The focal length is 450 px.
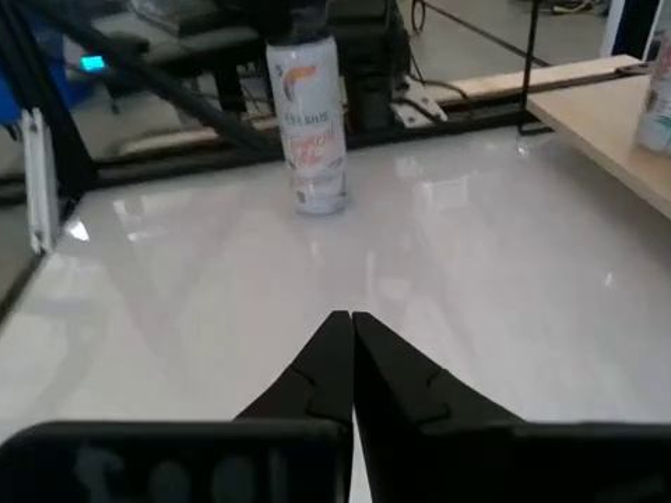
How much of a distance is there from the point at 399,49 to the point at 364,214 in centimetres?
20.3

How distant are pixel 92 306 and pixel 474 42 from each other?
12.235 feet

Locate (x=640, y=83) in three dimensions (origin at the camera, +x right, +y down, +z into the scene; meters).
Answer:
(0.316, -0.175, 0.485)

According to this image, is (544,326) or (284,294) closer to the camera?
(544,326)

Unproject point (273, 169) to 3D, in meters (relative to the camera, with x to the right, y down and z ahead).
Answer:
(-0.073, -0.095, 0.526)

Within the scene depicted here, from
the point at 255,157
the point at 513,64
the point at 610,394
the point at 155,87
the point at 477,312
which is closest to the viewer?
the point at 610,394

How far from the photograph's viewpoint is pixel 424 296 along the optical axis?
0.339 metres

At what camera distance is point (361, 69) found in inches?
20.09

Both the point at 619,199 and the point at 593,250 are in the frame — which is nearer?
the point at 593,250

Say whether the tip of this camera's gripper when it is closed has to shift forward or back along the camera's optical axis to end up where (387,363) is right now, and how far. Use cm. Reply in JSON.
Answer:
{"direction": "back", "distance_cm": 3.2}

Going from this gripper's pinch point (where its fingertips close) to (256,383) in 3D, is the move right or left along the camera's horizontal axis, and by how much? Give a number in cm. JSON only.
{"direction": "left", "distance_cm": 5.6}

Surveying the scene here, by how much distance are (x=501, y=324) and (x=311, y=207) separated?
20.1 cm

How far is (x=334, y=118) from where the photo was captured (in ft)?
1.269

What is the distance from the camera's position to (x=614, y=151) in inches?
15.11

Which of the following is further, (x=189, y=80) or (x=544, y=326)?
(x=189, y=80)

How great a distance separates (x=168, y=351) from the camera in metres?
0.320

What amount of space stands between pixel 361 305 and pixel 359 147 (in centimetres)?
25.9

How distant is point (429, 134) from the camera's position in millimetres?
540

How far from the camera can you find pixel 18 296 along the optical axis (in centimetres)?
39.0

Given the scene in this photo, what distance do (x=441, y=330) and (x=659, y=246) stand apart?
18.9 centimetres

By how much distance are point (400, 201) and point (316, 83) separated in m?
0.143

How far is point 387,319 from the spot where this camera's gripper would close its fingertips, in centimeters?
21.9

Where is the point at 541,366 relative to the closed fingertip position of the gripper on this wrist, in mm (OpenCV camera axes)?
(121, 51, 172)

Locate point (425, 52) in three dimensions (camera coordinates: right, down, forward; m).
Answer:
(0.670, -1.494, 3.436)

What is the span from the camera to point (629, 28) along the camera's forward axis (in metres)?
2.152

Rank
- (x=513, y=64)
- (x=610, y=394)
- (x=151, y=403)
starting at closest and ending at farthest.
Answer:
(x=610, y=394) → (x=151, y=403) → (x=513, y=64)

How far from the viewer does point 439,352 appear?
29.7 cm
